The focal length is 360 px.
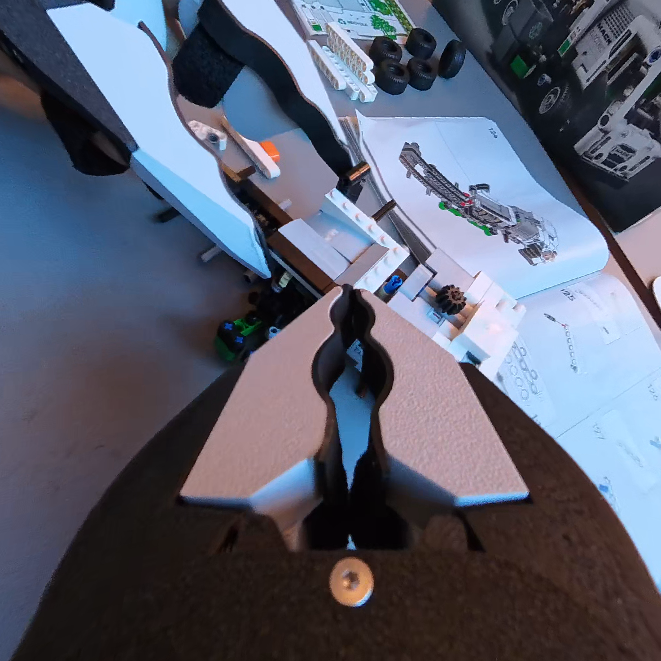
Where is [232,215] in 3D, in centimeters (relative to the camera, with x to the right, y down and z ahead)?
(-3.7, -4.5, 14.5)

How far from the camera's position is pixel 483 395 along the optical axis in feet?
0.27

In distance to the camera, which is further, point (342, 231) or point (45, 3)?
point (342, 231)

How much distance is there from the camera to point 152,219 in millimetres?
211

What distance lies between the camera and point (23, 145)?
0.685 feet

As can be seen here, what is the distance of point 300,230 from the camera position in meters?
0.16

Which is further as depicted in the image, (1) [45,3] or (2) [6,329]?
(2) [6,329]

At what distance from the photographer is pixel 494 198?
0.982ft

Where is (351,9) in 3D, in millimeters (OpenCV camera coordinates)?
(24, -326, 368)

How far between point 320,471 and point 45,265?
186 millimetres

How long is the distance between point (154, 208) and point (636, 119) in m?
0.40

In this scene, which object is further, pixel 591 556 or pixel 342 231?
pixel 342 231

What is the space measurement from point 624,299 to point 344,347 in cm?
28.3

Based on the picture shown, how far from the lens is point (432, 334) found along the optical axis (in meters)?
0.15

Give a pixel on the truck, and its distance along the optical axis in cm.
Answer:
(346, 246), 16.6 cm

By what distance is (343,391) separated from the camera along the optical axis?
0.20 meters

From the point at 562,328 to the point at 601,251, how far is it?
0.324 ft

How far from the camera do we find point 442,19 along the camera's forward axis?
1.385ft
